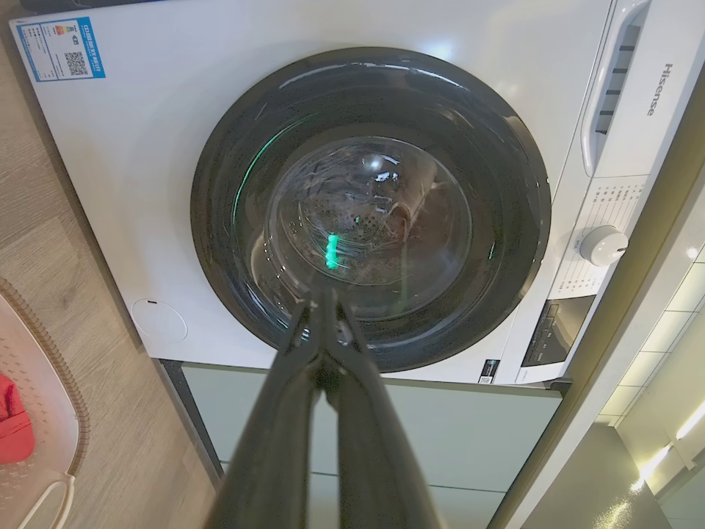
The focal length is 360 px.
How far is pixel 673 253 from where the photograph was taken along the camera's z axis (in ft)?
1.703

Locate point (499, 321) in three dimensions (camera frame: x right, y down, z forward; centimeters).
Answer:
(22.2, 8.6, 55.9)

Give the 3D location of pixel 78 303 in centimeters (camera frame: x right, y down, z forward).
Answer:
(-47.0, 6.8, 58.6)

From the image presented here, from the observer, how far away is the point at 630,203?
1.601 ft

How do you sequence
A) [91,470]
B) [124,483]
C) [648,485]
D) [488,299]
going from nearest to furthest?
[488,299]
[91,470]
[124,483]
[648,485]

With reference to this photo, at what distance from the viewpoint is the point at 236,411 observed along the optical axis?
847mm

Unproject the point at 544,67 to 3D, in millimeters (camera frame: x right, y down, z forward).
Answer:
(203, -208, 379)

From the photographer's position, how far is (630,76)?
38.9 centimetres

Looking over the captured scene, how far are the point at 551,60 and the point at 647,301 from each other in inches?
16.85

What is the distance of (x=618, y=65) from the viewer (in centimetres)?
37.9

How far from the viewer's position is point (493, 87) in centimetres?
39.3

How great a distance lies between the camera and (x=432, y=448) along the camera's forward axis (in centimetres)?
86.6

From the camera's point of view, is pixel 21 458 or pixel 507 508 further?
pixel 507 508

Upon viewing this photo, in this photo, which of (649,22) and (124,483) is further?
(124,483)

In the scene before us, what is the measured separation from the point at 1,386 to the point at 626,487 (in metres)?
1.831

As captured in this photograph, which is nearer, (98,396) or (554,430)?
(98,396)

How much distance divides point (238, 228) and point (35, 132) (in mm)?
337

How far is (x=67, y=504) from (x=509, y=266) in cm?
61.7

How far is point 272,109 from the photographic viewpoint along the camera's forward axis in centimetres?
40.9

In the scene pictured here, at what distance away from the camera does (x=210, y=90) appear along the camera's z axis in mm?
424

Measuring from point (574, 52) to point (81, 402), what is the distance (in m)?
0.675

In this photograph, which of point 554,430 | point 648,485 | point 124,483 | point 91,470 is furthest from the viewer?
point 648,485

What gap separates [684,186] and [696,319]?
3.276ft
